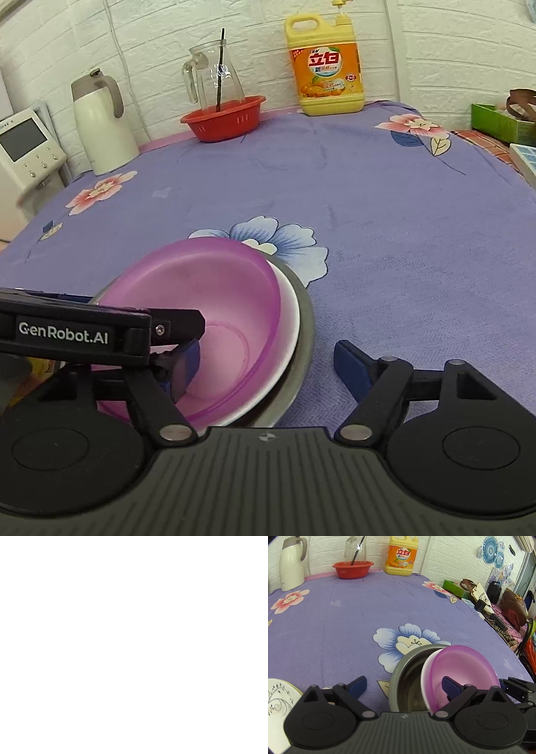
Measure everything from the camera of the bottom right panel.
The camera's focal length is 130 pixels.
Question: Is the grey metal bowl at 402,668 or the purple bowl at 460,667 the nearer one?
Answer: the grey metal bowl

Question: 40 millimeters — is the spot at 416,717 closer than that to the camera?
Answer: no

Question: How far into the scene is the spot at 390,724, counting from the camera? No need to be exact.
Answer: 52 millimeters

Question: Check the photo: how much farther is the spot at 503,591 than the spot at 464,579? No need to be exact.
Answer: 436 millimeters

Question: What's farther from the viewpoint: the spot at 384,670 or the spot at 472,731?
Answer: the spot at 384,670

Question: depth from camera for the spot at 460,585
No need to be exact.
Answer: 727 millimeters

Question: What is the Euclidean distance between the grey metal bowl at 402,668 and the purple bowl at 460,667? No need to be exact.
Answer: 79 millimeters

